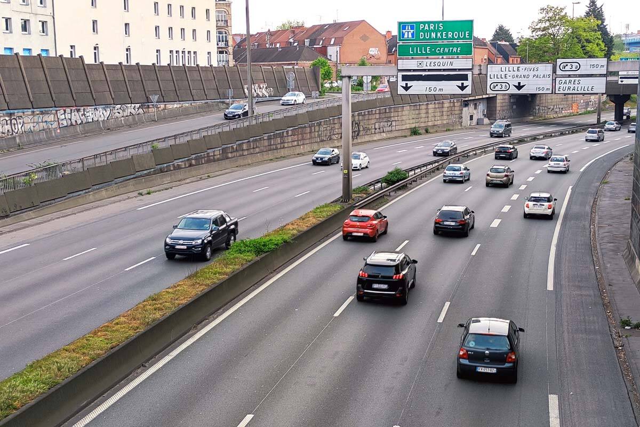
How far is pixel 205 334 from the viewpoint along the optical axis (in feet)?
66.2

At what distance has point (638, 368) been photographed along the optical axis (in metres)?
17.8

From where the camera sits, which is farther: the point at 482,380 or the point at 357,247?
the point at 357,247

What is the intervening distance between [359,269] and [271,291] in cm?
435

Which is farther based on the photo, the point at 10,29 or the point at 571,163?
the point at 10,29

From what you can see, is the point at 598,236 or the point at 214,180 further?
the point at 214,180

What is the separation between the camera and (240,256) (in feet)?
85.3

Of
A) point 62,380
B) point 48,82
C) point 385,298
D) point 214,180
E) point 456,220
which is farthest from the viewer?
point 48,82

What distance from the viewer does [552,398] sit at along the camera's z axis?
15719 mm

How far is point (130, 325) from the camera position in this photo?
1873 centimetres

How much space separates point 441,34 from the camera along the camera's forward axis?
34.4 meters

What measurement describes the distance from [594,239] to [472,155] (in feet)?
109

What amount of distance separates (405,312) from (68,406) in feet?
36.0

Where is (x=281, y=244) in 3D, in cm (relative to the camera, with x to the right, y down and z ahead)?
(-153, 121, 2797)

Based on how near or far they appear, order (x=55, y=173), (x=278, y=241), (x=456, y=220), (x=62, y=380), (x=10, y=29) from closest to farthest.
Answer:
(x=62, y=380) → (x=278, y=241) → (x=456, y=220) → (x=55, y=173) → (x=10, y=29)

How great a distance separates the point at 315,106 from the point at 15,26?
33.7 meters

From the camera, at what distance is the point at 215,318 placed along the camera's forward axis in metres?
21.7

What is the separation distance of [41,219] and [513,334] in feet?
91.9

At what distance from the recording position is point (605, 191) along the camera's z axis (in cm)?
4775

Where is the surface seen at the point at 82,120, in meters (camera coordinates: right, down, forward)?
(-21.42, -8.36, 64.00)

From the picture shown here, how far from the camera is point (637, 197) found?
2777 centimetres

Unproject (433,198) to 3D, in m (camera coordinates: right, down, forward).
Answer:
(7.21, -0.97, 45.06)

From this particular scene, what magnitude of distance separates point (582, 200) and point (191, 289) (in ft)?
100
